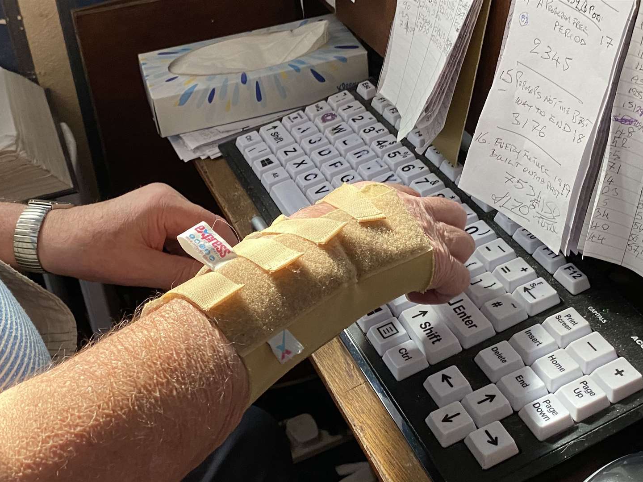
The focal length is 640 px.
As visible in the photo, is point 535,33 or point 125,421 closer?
point 125,421

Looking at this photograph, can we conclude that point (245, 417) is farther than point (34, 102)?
No

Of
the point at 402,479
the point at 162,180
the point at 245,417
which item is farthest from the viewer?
the point at 162,180

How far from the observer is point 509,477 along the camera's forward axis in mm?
444

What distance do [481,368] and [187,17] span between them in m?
0.77

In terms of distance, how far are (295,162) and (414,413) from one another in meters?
0.35

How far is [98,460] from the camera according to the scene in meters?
0.38

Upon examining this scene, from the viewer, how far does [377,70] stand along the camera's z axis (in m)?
0.94

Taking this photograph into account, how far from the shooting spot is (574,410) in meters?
0.47

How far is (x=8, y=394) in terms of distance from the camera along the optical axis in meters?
0.40

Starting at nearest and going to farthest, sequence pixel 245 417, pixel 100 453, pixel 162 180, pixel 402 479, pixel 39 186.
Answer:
pixel 100 453 → pixel 402 479 → pixel 245 417 → pixel 39 186 → pixel 162 180

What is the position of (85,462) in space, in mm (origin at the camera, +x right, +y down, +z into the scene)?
(-139, 131, 378)

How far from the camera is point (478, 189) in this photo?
627 mm

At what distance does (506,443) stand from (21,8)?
97cm

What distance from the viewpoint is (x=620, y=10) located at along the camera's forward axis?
0.45 meters

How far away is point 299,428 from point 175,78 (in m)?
0.59

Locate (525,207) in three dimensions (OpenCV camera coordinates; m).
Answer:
(0.19, -0.03, 0.59)

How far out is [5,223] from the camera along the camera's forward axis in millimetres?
699

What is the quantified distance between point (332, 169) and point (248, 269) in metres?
0.27

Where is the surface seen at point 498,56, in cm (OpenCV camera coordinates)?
(17, -18, 63)

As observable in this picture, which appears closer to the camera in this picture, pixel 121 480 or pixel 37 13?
pixel 121 480

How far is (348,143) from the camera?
74cm

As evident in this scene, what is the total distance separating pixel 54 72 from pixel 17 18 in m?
0.10
